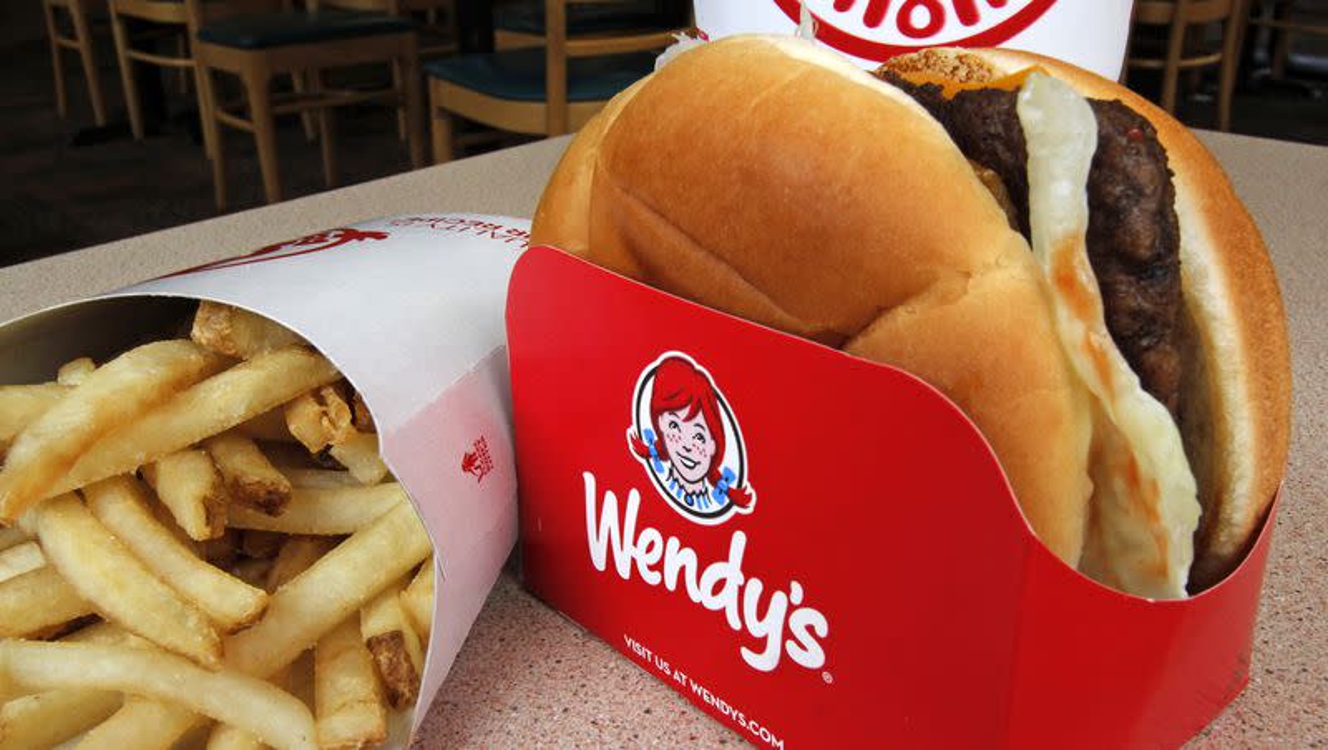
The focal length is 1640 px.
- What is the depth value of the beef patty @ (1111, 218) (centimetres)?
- 22.7 centimetres
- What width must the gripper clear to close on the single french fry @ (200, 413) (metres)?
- 0.008 metres
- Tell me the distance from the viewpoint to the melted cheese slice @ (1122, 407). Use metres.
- 0.225 metres
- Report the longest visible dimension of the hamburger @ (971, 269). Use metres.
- 0.107 metres
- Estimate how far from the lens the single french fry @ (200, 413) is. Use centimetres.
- 28.2 centimetres
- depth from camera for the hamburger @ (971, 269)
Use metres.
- 0.229 metres
